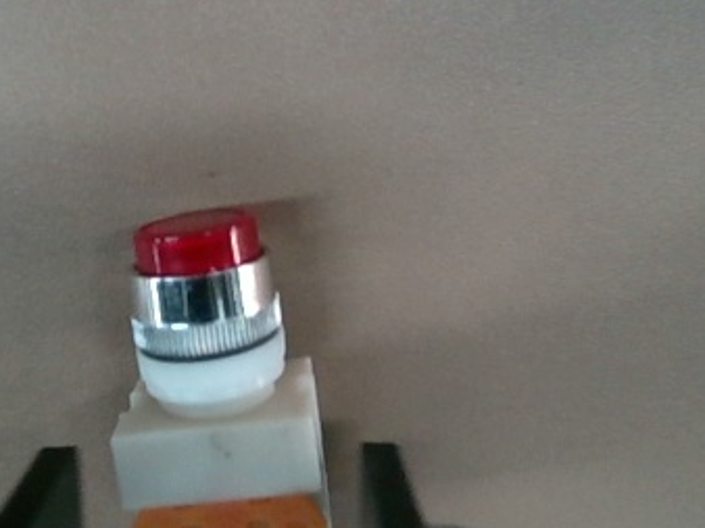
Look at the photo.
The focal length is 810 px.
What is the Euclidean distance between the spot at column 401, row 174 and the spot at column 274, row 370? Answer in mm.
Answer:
Around 45 mm, point to point.
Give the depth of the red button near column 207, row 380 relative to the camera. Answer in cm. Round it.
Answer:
That's 15 cm.
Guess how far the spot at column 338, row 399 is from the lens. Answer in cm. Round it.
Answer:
Somewhere near 17 cm.
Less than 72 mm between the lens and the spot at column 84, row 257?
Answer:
No
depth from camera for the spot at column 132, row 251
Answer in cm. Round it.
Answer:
Estimated at 16 cm.
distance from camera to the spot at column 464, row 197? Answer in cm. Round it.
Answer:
Close to 16 cm.
